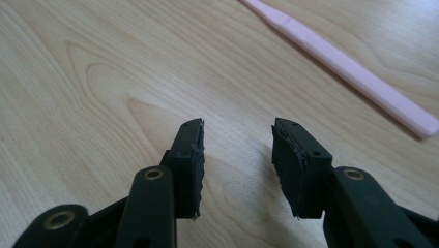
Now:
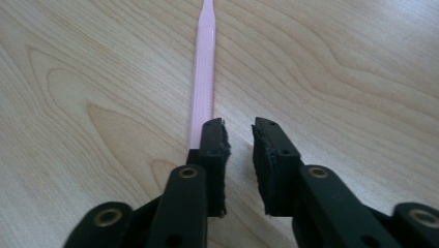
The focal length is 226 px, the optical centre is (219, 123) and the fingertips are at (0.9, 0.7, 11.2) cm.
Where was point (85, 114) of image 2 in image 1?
[126, 108]
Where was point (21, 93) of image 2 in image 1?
[60, 86]
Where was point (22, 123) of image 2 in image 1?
[61, 116]
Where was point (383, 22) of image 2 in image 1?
[425, 27]
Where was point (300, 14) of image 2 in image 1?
[339, 18]
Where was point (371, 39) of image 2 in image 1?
[414, 43]
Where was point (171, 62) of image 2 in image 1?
[213, 60]
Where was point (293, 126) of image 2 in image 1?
[343, 126]
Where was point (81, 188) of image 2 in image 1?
[123, 183]
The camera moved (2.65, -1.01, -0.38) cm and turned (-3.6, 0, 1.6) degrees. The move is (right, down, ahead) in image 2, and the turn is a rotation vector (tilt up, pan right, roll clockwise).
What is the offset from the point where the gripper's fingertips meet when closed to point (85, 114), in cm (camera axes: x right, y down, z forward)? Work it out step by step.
In image 1: (126, 108)
Lens distortion: small
Without the rotation = (126, 108) rotated by (3.6, 0, -1.6) degrees = (125, 96)
Shift in x = 125 − 85 = 40 px
Pixels from centre = 125 − 219 = -94 px
Depth = (focal length × move right − pixels from centre × move ahead) / shift = (226 × 2.65 − (-94) × (-0.38)) / 40 = (598.9 − 35.72) / 40 = 563.18 / 40 = 14.1 cm
Right of the camera = (x − centre x) × depth / focal length = (85 − 219) × 14.1 / 226 = -8.4 cm
Down from the camera = (y − centre y) × depth / focal length = (114 − 123) × 14.1 / 226 = -0.6 cm
Offset = (right, down, depth) − fingertips = (-8.4, -0.6, 14.1) − (0.9, 0.7, 11.2) = (-9.3, -1.3, 2.9) cm
If I closed now, would that point be between the fingertips? no
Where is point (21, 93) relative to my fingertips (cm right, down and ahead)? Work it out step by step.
In image 1: (60, 86)
Lens distortion: small
Without the rotation = (60, 86) rotated by (3.6, 0, -1.6) degrees = (57, 76)
Shift in x = 57 − 21 = 36 px
Pixels from centre = 57 − 219 = -162 px
Depth = (focal length × move right − pixels from centre × move ahead) / shift = (226 × 2.65 − (-162) × (-0.38)) / 36 = (598.9 − 61.56) / 36 = 537.34 / 36 = 14.9 cm
Right of the camera = (x − centre x) × depth / focal length = (21 − 219) × 14.9 / 226 = -13.1 cm
Down from the camera = (y − centre y) × depth / focal length = (93 − 123) × 14.9 / 226 = -2.0 cm
Offset = (right, down, depth) − fingertips = (-13.1, -2.0, 14.9) − (0.9, 0.7, 11.2) = (-14.0, -2.7, 3.7) cm
If I closed now, would that point be between the fingertips? no
